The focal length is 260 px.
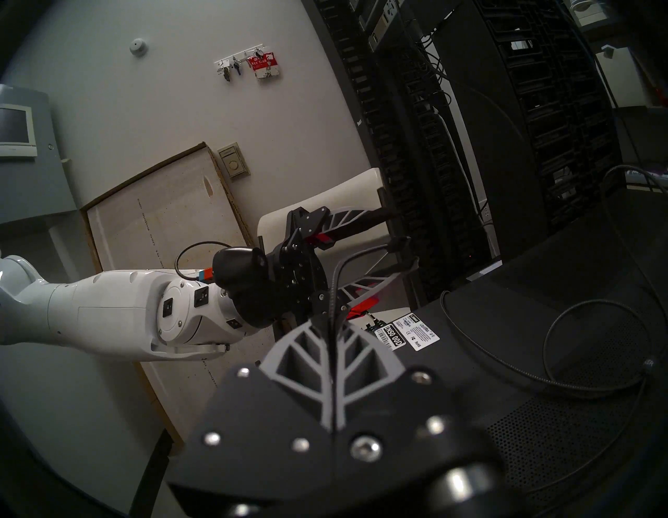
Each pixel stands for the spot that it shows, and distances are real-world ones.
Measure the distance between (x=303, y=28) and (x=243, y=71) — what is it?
0.32 metres

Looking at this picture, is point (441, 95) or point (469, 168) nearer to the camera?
point (441, 95)

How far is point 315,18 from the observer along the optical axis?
2.902ft

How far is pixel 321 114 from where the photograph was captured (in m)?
1.03

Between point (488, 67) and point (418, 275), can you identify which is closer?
point (488, 67)

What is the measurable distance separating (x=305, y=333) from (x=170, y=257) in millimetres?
1019

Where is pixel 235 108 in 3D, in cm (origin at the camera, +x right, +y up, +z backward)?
(-38.9, 59.1, -97.8)

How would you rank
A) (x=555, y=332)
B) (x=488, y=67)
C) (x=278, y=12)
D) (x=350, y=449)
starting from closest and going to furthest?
(x=350, y=449), (x=555, y=332), (x=488, y=67), (x=278, y=12)

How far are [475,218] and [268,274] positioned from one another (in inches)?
43.69

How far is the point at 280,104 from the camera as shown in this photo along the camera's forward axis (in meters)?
1.00

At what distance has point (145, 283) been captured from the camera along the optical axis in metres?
0.28

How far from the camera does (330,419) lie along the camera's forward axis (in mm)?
64

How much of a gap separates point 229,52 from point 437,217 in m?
1.10

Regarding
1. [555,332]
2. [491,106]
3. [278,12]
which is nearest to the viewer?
[555,332]

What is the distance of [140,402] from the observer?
105.2 centimetres

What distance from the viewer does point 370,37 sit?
808 mm

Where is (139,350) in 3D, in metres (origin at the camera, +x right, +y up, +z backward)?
(-0.226, -0.115, -0.268)

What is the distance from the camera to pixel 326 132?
1.04 meters

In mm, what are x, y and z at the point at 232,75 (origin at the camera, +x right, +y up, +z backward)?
(-403, 731, -950)

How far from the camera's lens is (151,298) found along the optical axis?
0.28m

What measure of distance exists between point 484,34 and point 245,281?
477 mm

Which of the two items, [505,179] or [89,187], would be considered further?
[89,187]

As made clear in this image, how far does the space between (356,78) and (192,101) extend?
0.67m
